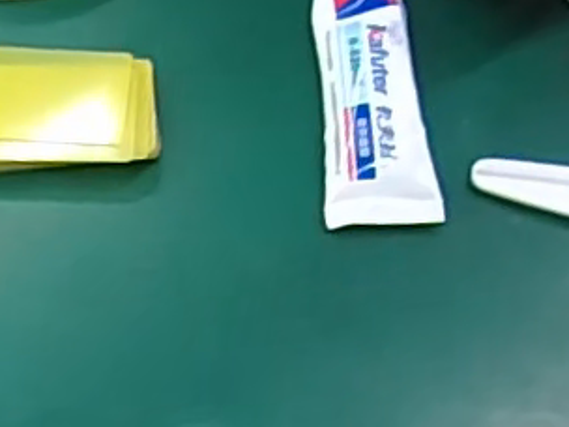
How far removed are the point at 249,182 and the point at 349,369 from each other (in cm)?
7.3

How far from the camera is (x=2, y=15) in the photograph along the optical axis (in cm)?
40.6

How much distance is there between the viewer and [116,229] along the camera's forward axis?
36.2 cm

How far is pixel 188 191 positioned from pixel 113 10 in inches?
3.39

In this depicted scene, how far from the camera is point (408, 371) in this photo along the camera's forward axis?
1.131ft

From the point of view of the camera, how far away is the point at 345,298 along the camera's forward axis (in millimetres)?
351

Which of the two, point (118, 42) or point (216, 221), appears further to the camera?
point (118, 42)

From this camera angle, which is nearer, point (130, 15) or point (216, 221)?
point (216, 221)

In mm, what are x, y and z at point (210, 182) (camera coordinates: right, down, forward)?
(-26, -11, 370)

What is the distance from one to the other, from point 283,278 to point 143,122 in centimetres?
7.3

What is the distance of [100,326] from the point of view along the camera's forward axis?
34.3 cm

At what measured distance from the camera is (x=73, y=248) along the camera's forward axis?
14.04 inches

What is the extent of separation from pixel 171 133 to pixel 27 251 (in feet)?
0.220

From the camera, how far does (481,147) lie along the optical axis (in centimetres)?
37.9

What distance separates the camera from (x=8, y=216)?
1.183 ft

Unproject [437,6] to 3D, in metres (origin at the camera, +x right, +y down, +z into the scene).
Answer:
(0.055, -0.076, 0.407)

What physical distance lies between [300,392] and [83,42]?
0.158 m

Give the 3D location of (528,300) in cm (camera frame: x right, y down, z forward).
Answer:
(7.8, 2.8, 35.3)

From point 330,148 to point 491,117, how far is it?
0.199ft

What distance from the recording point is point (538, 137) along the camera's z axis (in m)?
0.386
